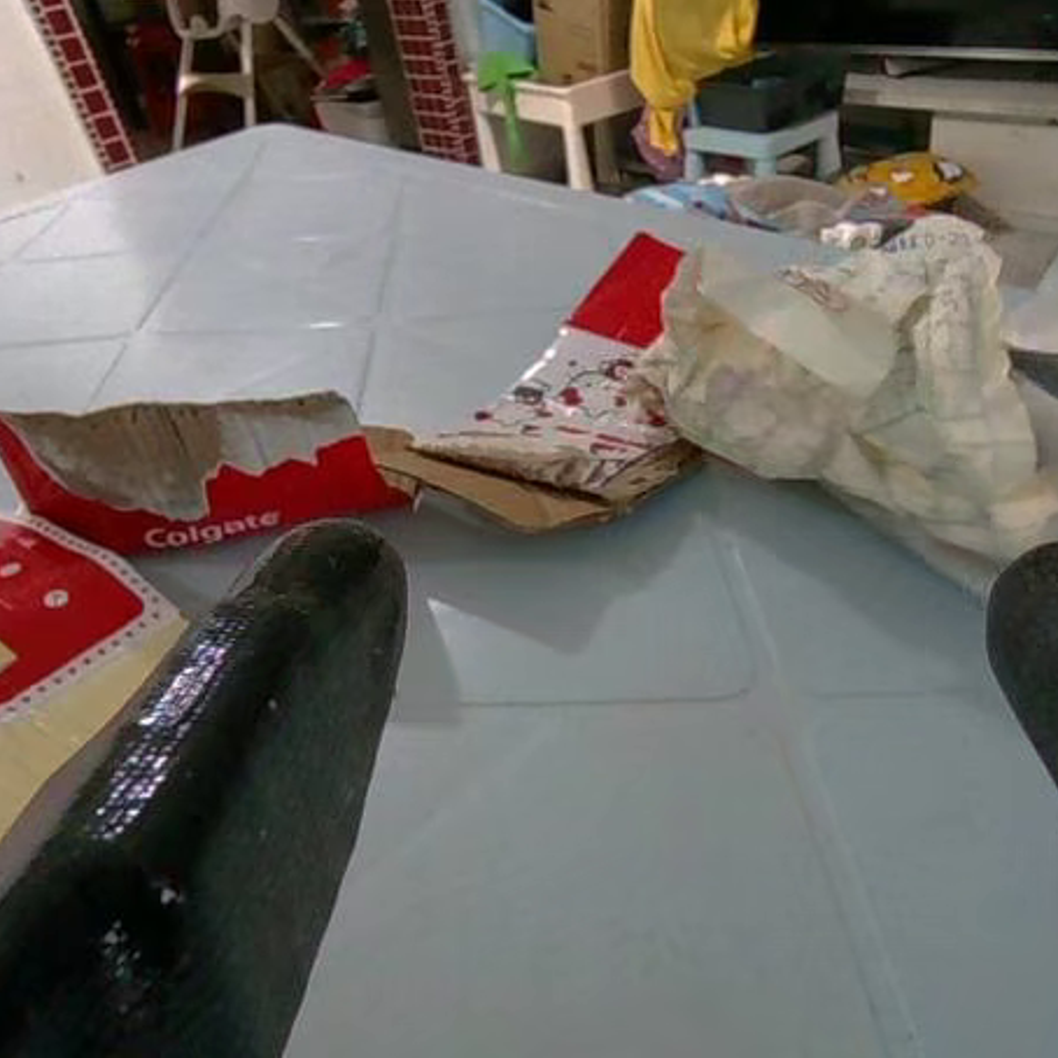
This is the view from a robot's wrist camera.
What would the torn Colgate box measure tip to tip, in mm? I'd guess 108 mm.
